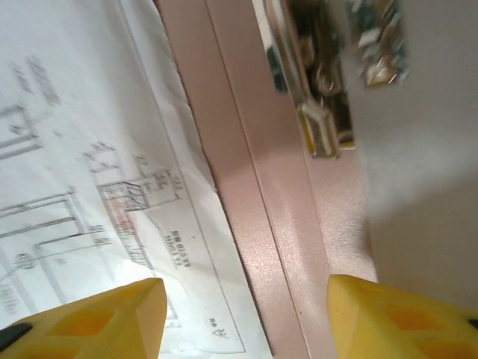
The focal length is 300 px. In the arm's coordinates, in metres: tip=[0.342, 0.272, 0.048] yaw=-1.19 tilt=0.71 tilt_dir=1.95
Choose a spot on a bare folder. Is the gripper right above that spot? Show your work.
Bare folder: pixel (254, 187)
Going straight down, the gripper lands at: (293, 246)
Error right in the image ≈ -0.017 m
Error up in the image ≈ 0.021 m
Image right, in the arm's axes = (cos(yaw), sin(yaw)) = (cos(-1.19), sin(-1.19)) = (0.372, -0.928)
Image up, in the arm's axes = (-sin(yaw), cos(yaw)) = (0.928, 0.372)
Move = error right * image right + error up * image up = -0.017 * (0.372, -0.928) + 0.021 * (0.928, 0.372) = (0.013, 0.024) m
Goal = tip + move = (0.342, 0.272) + (0.013, 0.024) = (0.355, 0.296) m
Distance to move = sqrt(0.013^2 + 0.024^2) = 0.027 m
Lined up (within 0.02 m)? 0.027 >= 0.02, so no
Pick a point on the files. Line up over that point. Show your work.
Files: pixel (75, 149)
Going straight down, the gripper lands at: (293, 246)
Error right in the image ≈ -0.079 m
Error up in the image ≈ 0.033 m
Image right, in the arm's axes = (cos(yaw), sin(yaw)) = (cos(-1.19), sin(-1.19)) = (0.372, -0.928)
Image up, in the arm's axes = (-sin(yaw), cos(yaw)) = (0.928, 0.372)
Move = error right * image right + error up * image up = -0.079 * (0.372, -0.928) + 0.033 * (0.928, 0.372) = (0.001, 0.086) m
Goal = tip + move = (0.342, 0.272) + (0.001, 0.086) = (0.343, 0.358) m
Distance to move = sqrt(0.001^2 + 0.086^2) = 0.086 m
Lined up before moving (within 0.02 m)? 0.086 >= 0.02, so no
